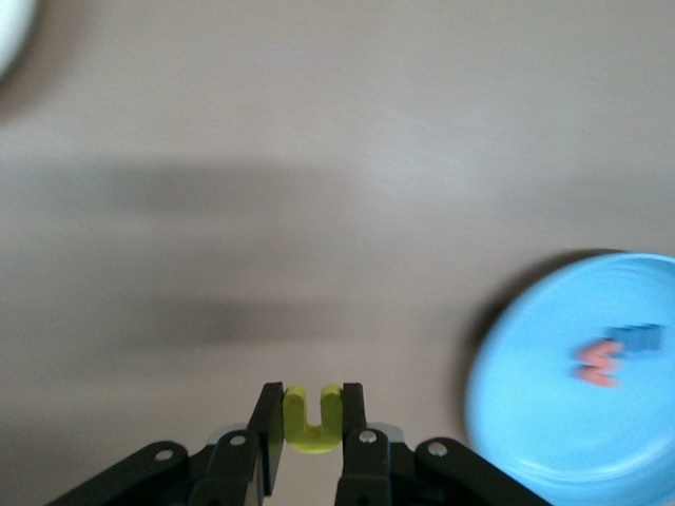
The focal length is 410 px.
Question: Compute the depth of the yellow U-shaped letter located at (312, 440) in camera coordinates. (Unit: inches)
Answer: Around 5.6 in

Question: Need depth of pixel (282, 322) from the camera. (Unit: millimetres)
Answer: Around 275 mm

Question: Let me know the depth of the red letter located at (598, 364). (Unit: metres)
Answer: Around 0.290 m

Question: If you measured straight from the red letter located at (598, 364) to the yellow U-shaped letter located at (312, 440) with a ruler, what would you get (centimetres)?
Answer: Around 24.5 cm

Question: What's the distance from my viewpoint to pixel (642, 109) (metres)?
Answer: Around 0.266 m

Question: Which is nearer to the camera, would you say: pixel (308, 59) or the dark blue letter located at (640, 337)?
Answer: Pixel (308, 59)

